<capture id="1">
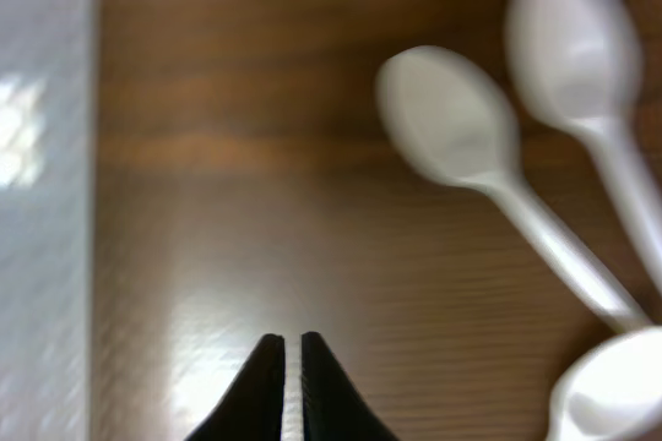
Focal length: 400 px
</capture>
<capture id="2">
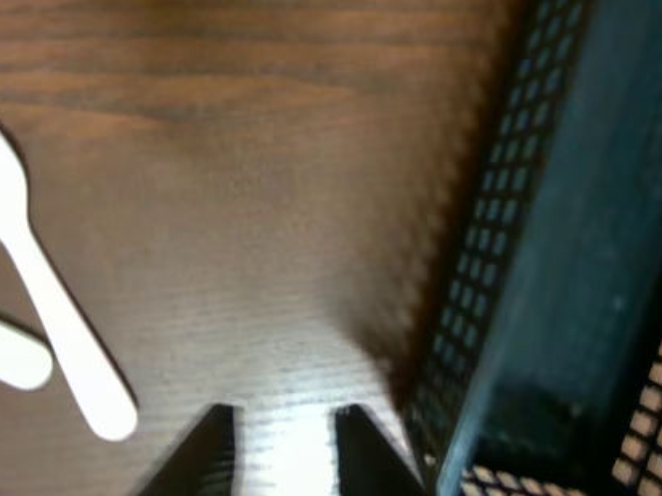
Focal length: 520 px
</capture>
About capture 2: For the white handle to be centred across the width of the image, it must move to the right.
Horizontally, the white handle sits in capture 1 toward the right.
